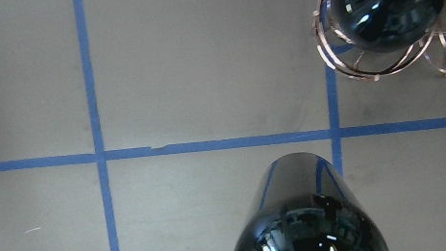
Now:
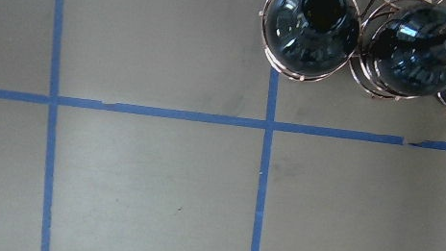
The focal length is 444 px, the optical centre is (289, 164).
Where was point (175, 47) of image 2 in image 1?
[216, 71]
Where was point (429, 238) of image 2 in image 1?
out of view
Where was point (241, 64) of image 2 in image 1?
[291, 74]
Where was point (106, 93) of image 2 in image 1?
[153, 137]
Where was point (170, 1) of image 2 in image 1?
[200, 21]
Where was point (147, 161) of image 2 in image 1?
[211, 199]
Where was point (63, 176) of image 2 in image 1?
[127, 233]
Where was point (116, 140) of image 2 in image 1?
[174, 185]
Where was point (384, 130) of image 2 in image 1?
out of view
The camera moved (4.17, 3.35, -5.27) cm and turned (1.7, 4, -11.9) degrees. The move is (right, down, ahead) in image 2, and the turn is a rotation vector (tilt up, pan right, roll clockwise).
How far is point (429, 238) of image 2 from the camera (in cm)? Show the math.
In image 1: out of view, so can't triangulate
Depth ≈ 52.2 cm
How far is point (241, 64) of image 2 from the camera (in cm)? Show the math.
In image 1: (291, 74)
Lens distortion: small
Without the rotation = (291, 74) rotated by (-1.7, -4, 11.9) degrees = (277, 87)
Parallax in x = 277 - 241 = 36 px
Pixels from centre = 277 - 289 = -12 px
Depth = (focal length × move right - pixels from centre × move ahead) / parallax = (444 × 4.17 - (-12) × (-5.27)) / 36 = (1851.48 - 63.24) / 36 = 1788.24 / 36 = 49.7 cm
